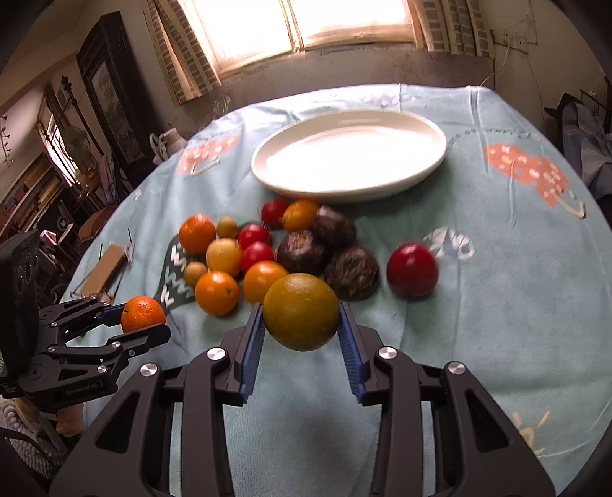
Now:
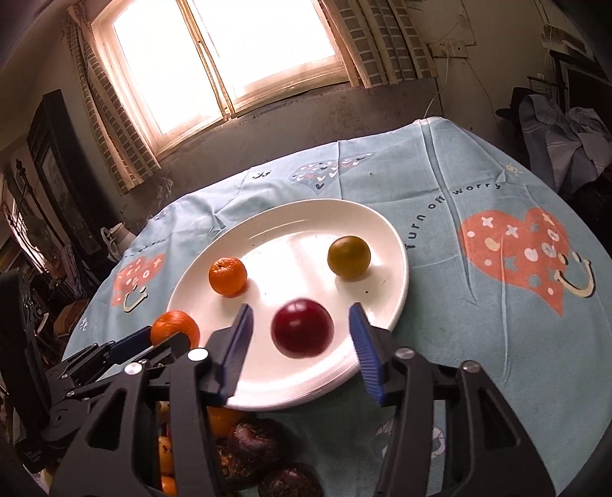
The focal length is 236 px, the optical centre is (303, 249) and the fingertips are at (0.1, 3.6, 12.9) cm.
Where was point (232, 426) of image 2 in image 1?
[313, 213]
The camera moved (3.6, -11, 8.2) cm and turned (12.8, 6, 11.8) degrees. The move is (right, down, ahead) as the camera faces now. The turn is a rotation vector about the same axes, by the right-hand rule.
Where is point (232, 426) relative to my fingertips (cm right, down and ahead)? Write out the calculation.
Same point in image 1: (313, 213)
Lens distortion: too large to triangulate
Estimated depth ≈ 12.7 cm
Right of the camera ≈ -5.0 cm
Down from the camera ≈ 12.5 cm
From the fingertips = (right, down, depth) - fingertips = (-5.0, 12.5, 12.7) - (0.1, 3.6, 12.9) = (-5.1, 8.9, -0.2) cm
Between the fingers? no
